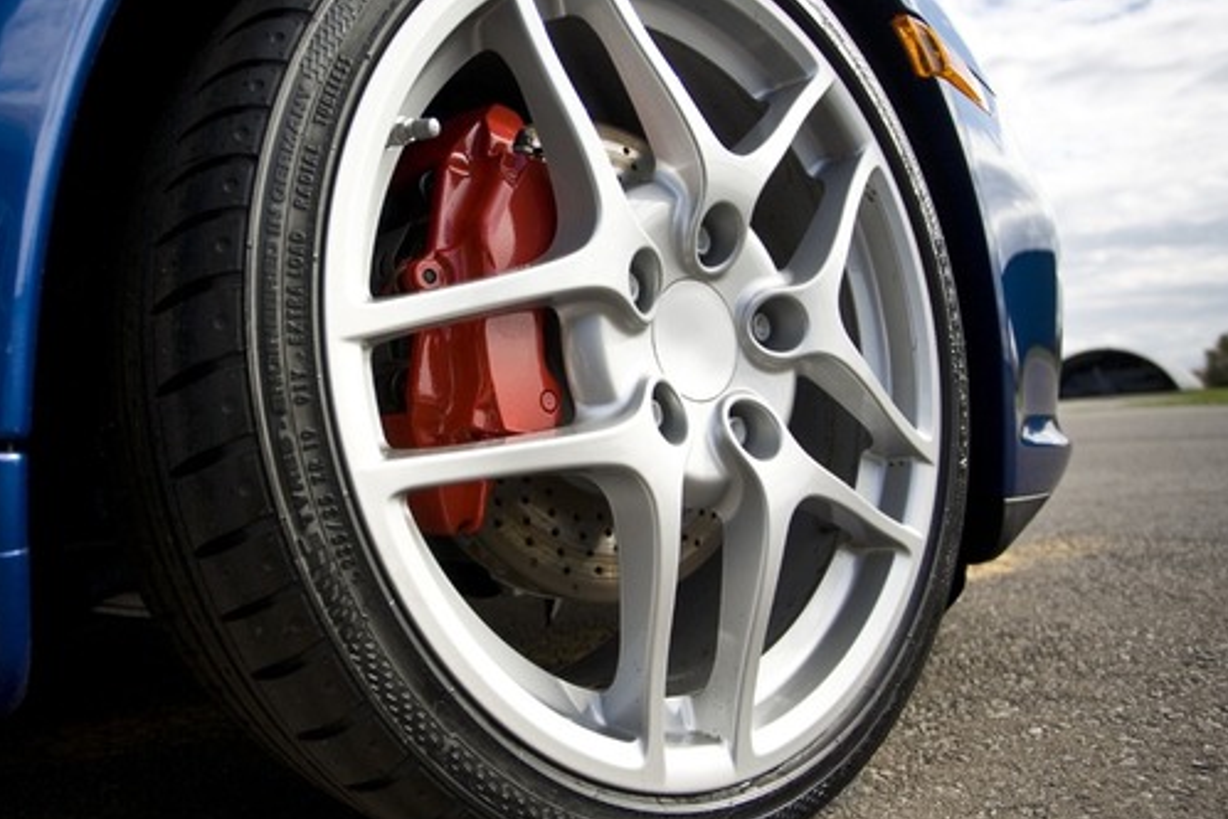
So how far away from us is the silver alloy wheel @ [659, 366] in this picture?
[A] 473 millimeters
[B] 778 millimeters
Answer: B
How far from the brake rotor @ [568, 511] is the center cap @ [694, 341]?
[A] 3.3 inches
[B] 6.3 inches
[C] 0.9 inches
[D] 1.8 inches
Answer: B
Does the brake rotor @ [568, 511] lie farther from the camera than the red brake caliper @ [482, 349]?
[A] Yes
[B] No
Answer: A
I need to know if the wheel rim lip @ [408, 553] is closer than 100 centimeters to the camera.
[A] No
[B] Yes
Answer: B
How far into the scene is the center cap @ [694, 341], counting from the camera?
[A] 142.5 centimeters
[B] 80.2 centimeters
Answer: B
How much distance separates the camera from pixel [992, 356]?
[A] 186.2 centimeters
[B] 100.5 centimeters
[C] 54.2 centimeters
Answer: B
